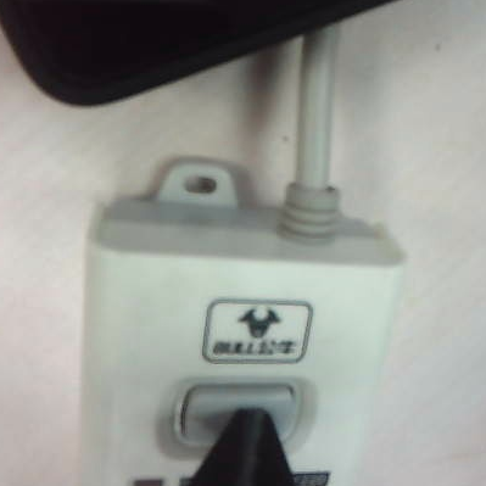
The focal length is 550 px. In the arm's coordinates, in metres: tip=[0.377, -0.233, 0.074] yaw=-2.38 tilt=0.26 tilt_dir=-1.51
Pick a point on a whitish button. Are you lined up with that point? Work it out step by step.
Whitish button: at (208, 409)
Where the gripper would land: (249, 395)
Error right in the picture ≈ -0.008 m
Error up in the picture ≈ -0.002 m
Picture right, in the arm's axes = (cos(yaw), sin(yaw)) = (cos(-2.38), sin(-2.38)) = (-0.724, -0.690)
Picture up, in the arm's axes = (-sin(yaw), cos(yaw)) = (0.690, -0.724)
Move = error right · picture right + error up · picture up = -0.008 · (-0.724, -0.690) + (-0.002) · (0.690, -0.724) = (0.004, 0.007) m
Goal = tip + move = (0.377, -0.233) + (0.004, 0.007) = (0.381, -0.226) m
Distance to move = √(0.004² + 0.007²) = 0.008 m
Lined up (within 0.02 m)? 0.008 < 0.02, so yes
